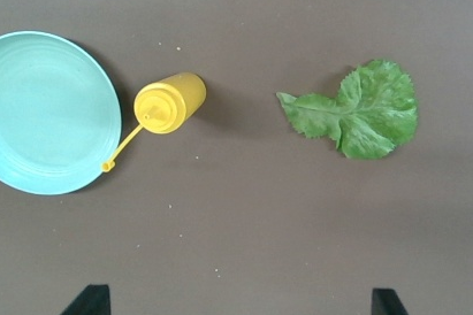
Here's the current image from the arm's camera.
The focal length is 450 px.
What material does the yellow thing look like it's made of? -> It looks like it is made of plastic.
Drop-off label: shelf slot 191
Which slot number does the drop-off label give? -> Slot 191
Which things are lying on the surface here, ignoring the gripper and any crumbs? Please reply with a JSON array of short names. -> ["plate", "squeeze bottle", "leaf"]
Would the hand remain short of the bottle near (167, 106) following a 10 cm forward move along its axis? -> yes
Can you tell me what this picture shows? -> A turquoise plate, a yellow squeeze bottle lying on its side and a green leaf sit on a grayish-brown surface, with two dark gripper tips at the bottom edge.
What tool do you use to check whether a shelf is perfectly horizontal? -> A spirit level
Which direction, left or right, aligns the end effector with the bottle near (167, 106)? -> left
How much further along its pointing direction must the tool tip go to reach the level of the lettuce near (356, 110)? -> 37.8 cm
